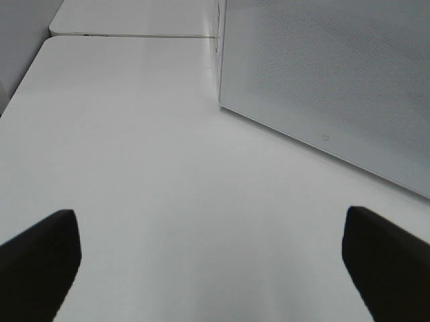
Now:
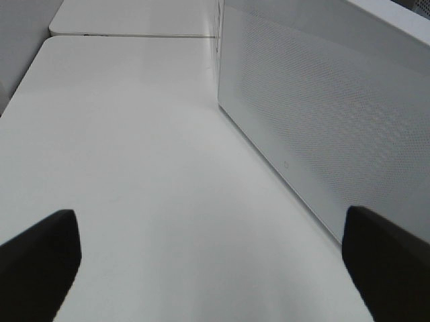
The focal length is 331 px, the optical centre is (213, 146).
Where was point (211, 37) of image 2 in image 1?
[210, 37]
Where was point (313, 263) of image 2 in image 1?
[312, 263]
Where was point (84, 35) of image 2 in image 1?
[84, 35]
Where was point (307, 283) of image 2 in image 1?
[306, 283]
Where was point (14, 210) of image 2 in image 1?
[14, 211]
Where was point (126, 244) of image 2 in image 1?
[126, 244]
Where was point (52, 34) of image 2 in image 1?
[52, 34]
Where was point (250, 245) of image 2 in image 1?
[250, 246]
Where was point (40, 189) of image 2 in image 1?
[40, 189]
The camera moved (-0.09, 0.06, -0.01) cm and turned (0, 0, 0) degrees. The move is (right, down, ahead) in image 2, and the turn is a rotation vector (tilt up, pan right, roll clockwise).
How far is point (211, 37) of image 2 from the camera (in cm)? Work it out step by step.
Same point in image 1: (210, 37)
Lens distortion: small
Without the rotation = (210, 37) rotated by (0, 0, 0) degrees = (210, 37)
Shift in x = 210 - 211 = -1 px, too small to triangulate
Depth by eye ≈ 67.5 cm
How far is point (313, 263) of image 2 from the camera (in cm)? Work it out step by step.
Same point in image 1: (312, 263)
Lens distortion: small
Without the rotation = (312, 263) rotated by (0, 0, 0) degrees = (312, 263)
Shift in x = 312 - 313 = -1 px, too small to triangulate
Depth by eye ≈ 36.4 cm
